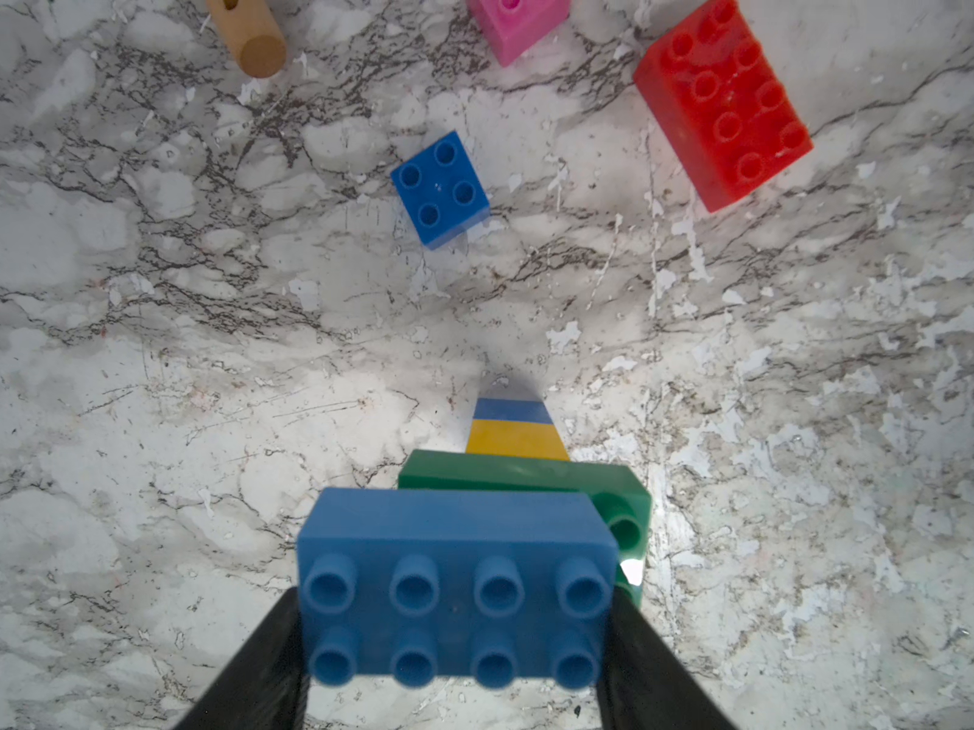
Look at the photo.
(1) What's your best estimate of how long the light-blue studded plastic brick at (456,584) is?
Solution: About 2.3 inches
